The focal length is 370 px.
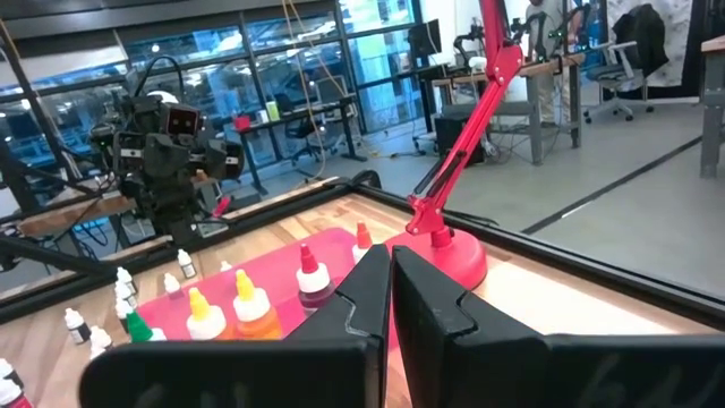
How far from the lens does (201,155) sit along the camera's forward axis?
1.894ft

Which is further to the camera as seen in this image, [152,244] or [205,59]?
[205,59]

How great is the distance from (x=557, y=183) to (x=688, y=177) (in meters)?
0.704

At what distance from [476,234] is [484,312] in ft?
1.512

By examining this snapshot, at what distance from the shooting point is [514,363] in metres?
0.041

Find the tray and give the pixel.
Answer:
(358,270)

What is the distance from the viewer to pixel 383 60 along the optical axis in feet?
14.239

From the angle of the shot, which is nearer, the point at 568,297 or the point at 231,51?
the point at 568,297

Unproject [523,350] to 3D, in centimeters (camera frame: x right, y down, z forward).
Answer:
(1.8, 1.6, 4.1)

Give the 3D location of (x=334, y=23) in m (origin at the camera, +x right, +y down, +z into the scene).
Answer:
(-0.278, -1.996, 4.079)

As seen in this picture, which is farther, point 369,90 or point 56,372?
point 369,90

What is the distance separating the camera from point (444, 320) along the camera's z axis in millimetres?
64

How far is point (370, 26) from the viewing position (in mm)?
4209

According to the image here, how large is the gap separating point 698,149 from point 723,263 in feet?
5.145

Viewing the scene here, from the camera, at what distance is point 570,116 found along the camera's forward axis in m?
3.307

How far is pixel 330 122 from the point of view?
4316mm

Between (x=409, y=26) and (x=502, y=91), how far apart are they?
432.3cm

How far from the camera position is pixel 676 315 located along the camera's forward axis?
310mm
